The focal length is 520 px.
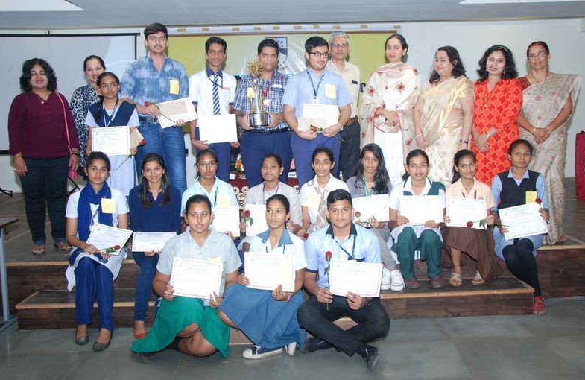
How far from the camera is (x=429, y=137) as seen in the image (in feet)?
14.9

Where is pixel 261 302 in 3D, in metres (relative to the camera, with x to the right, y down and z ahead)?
(-0.20, 0.72, 3.36)

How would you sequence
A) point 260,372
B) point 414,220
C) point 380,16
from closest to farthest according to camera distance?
point 260,372 → point 414,220 → point 380,16

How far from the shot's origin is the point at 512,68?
14.6ft

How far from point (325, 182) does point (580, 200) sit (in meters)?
4.49

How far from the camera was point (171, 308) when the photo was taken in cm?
325

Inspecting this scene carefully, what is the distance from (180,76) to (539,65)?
3.08m

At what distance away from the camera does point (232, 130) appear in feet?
14.4

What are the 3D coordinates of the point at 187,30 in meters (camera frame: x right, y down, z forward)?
(-1.55, -2.34, 7.71)

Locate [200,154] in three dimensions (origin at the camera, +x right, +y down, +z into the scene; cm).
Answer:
(-72, -28, 408)

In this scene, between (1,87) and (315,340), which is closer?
(315,340)

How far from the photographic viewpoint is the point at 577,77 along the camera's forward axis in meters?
4.51

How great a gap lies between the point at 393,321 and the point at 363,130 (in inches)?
69.8

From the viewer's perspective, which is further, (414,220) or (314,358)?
(414,220)

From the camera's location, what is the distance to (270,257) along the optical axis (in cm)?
329

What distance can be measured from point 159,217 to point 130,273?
2.17 feet

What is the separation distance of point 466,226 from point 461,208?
0.45 feet

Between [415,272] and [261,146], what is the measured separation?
166 cm

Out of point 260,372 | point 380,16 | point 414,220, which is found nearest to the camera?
point 260,372

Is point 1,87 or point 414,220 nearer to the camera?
point 414,220

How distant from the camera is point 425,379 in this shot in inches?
117

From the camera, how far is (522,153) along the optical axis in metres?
4.04

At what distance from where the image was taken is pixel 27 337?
12.3 ft
